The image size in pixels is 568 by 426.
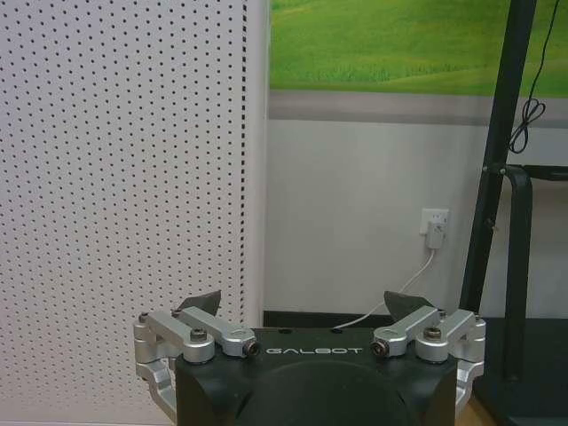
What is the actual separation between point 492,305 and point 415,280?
0.277 metres

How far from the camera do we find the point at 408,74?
1.011 m

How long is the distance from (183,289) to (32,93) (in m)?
0.385

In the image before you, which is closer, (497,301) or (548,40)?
(548,40)

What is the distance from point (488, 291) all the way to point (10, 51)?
4.463 ft

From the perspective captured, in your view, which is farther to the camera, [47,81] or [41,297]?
[41,297]

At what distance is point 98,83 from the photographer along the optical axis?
524 mm

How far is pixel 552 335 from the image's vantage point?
1.054 meters

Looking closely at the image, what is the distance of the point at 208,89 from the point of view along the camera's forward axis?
53.0 centimetres

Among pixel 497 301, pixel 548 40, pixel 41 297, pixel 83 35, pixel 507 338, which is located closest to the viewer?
pixel 83 35

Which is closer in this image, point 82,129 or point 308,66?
point 82,129

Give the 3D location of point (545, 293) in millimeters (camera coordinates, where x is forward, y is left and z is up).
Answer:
(1163, -870, -256)

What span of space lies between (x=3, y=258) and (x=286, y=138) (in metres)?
0.741

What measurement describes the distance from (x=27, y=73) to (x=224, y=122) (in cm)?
30.4

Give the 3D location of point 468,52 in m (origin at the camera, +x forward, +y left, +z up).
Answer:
(0.995, -0.522, 0.473)

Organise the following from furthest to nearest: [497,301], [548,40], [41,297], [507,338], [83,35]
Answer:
1. [497,301]
2. [548,40]
3. [507,338]
4. [41,297]
5. [83,35]

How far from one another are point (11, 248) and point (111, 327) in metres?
0.214

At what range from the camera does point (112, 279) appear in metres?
0.597

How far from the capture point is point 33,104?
53.1 cm

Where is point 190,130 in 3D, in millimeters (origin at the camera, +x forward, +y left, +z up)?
(540, 149, 136)

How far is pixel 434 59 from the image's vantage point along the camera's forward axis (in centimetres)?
100.0

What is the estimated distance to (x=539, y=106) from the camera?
1024mm

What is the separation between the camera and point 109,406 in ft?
2.162
